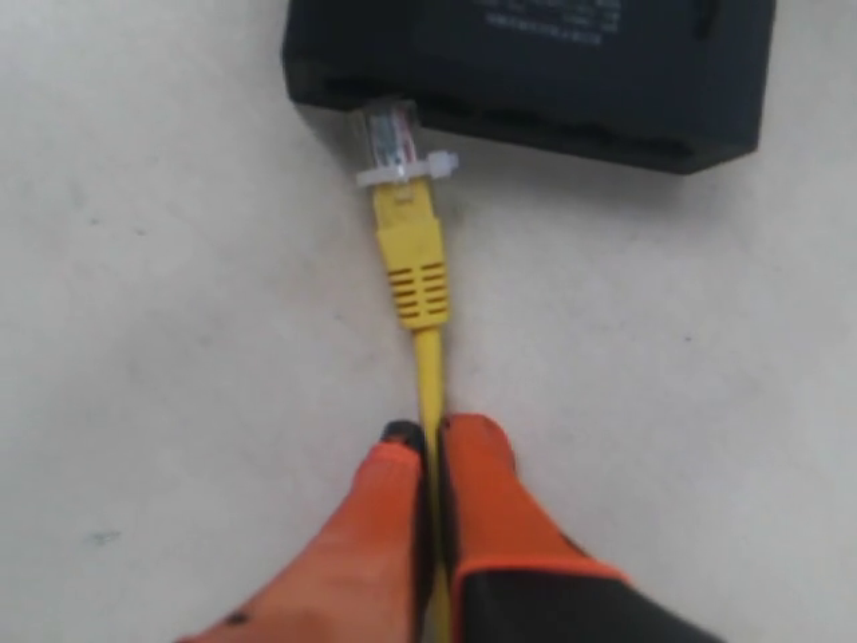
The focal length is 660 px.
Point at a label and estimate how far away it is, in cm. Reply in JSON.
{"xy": [584, 23], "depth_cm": 11.0}
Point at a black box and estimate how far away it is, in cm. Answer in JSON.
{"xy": [647, 83], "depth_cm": 11.2}
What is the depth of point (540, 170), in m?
0.137
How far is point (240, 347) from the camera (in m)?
0.124
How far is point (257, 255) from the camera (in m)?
0.125
